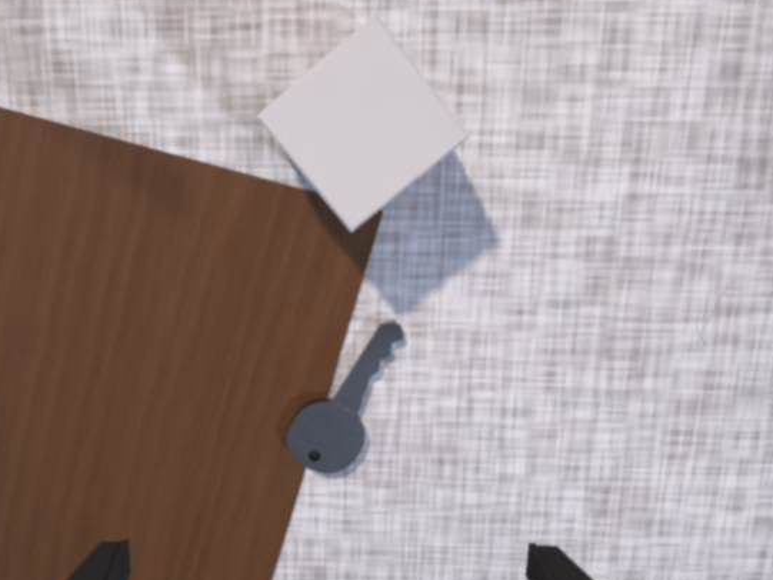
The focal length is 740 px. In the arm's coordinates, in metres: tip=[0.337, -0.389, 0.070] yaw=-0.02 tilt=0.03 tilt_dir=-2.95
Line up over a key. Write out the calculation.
Key: at (339, 413)
Spot straight below the gripper: (323, 404)
Offset right in the picture ≈ 0.005 m
Offset up in the picture ≈ -0.003 m
Picture right, in the arm's axes = (cos(yaw), sin(yaw)) = (cos(-0.02), sin(-0.02)) = (1.000, -0.020)
Picture up, in the arm's axes = (-sin(yaw), cos(yaw)) = (0.020, 1.000)
Move = offset right * picture right + offset up * picture up = 0.005 * (1.000, -0.020) + (-0.003) * (0.020, 1.000) = (0.005, -0.003) m
Target = tip + move = (0.337, -0.389) + (0.005, -0.003) = (0.342, -0.392) m
Distance to move = sqrt(0.005^2 + (-0.003)^2) = 0.006 m
Lined up before moving (within 0.02 m)? 0.006 < 0.02, so yes
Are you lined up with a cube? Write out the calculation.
Cube: at (363, 125)
Spot straight below the gripper: (323, 404)
Offset right in the picture ≈ 0.007 m
Offset up in the picture ≈ 0.090 m
Picture right, in the arm's axes = (cos(yaw), sin(yaw)) = (cos(-0.02), sin(-0.02)) = (1.000, -0.020)
Picture up, in the arm's axes = (-sin(yaw), cos(yaw)) = (0.020, 1.000)
Move = offset right * picture right + offset up * picture up = 0.007 * (1.000, -0.020) + 0.090 * (0.020, 1.000) = (0.009, 0.090) m
Target = tip + move = (0.337, -0.389) + (0.009, 0.090) = (0.346, -0.299) m
Distance to move = sqrt(0.009^2 + 0.090^2) = 0.090 m
Lined up (within 0.02 m)? 0.090 >= 0.02, so no
